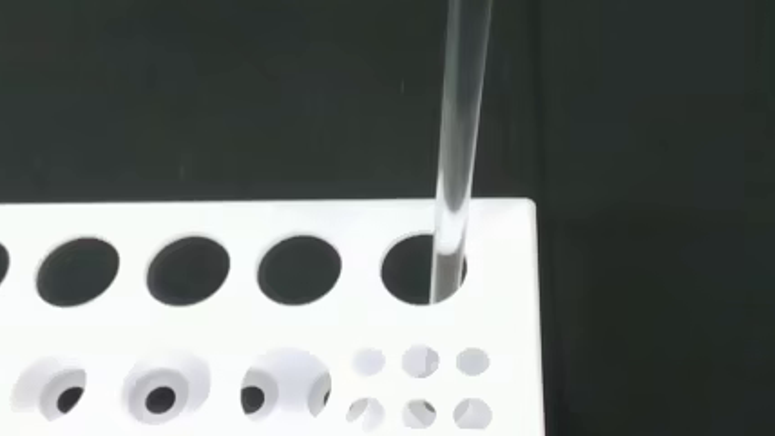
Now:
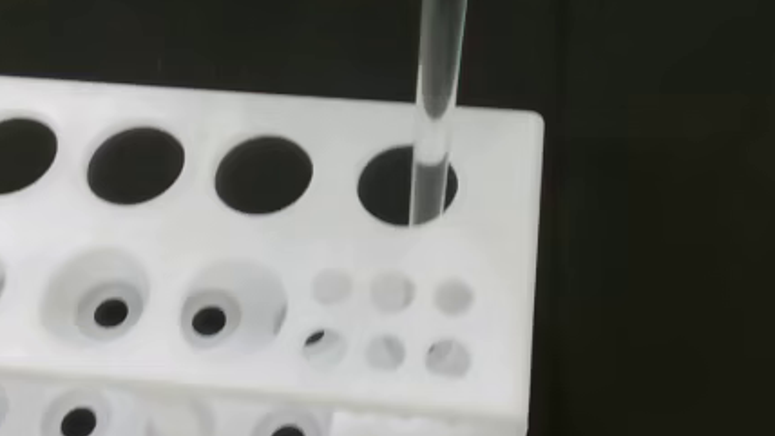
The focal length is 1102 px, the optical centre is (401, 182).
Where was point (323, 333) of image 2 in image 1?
[364, 401]
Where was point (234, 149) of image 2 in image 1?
[271, 249]
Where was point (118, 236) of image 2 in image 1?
[179, 331]
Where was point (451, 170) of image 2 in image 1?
[464, 255]
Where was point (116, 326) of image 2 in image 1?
[167, 411]
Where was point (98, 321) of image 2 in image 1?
[149, 408]
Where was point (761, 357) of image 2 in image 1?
[743, 389]
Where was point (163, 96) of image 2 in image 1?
[205, 206]
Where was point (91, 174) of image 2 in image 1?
[150, 281]
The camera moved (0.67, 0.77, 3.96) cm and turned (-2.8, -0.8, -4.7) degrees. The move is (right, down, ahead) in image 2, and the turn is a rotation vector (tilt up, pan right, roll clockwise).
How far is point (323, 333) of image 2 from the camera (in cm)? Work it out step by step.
Match in image 1: (364, 401)
Lens distortion: small
Without the rotation = (364, 401) rotated by (2.8, 0.8, 4.7) degrees = (364, 342)
Shift in x = 364 − 323 = 41 px
Pixels from centre = 364 − 401 = -37 px
Depth = (focal length × move right − pixels from centre × move ahead) ÷ shift = (1102 × 0.67 − (-37) × 3.96) ÷ 41 = (738.34 − (-146.52)) ÷ 41 = 884.86 ÷ 41 = 21.6 cm
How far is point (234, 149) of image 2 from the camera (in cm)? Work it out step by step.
Match in image 1: (271, 249)
Lens distortion: small
Without the rotation = (271, 249) rotated by (2.8, 0.8, 4.7) degrees = (284, 185)
Shift in x = 284 − 234 = 50 px
Pixels from centre = 284 − 401 = -117 px
Depth = (focal length × move right − pixels from centre × move ahead) ÷ shift = (1102 × 0.67 − (-117) × 3.96) ÷ 50 = (738.34 − (-463.32)) ÷ 50 = 1201.66 ÷ 50 = 24.0 cm
